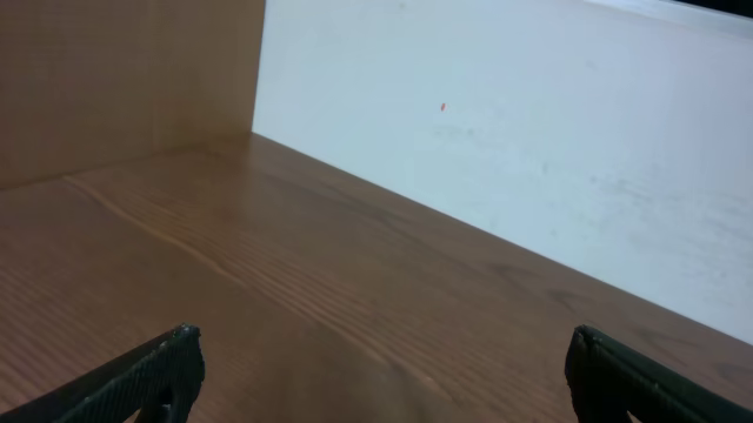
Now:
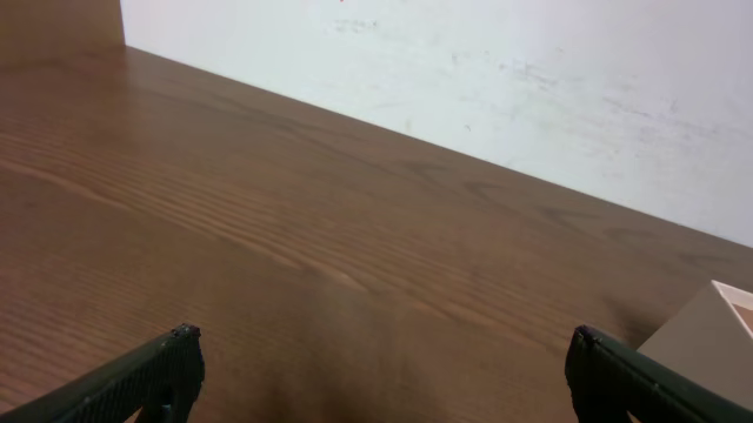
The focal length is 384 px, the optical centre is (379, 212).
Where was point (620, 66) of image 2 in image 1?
[727, 190]
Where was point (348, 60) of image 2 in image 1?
[442, 161]
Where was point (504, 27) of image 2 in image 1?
[598, 144]
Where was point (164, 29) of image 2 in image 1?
[285, 123]
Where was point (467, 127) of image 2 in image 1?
[554, 233]
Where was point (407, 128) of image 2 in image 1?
[492, 227]
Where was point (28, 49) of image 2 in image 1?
[186, 137]
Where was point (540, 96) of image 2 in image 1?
[634, 211]
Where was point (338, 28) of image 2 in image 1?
[436, 133]
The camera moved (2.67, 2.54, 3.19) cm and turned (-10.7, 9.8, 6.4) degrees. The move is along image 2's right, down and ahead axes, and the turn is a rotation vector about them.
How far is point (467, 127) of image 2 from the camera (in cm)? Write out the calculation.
Match in image 1: (554, 233)
Lens distortion: small
With the camera's turn undone = (554, 233) rotated by (10.7, -9.8, -6.4) degrees = (478, 147)
Disparity in y = 147 - 127 = 20 px
Pixels from centre = 147 - 212 = -65 px
Depth = (focal length * move down - pixels from centre * move ahead) / disparity = (384 * 2.54 - (-65) * 3.19) / 20 = (975.36 - (-207.35)) / 20 = 1182.71 / 20 = 59.1 cm
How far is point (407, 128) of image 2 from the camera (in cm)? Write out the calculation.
Match in image 1: (492, 227)
Lens distortion: small
With the camera's turn undone = (492, 227) rotated by (10.7, -9.8, -6.4) degrees = (421, 147)
Disparity in y = 147 - 128 = 19 px
Pixels from centre = 147 - 212 = -65 px
Depth = (focal length * move down - pixels from centre * move ahead) / disparity = (384 * 2.54 - (-65) * 3.19) / 19 = (975.36 - (-207.35)) / 19 = 1182.71 / 19 = 62.2 cm
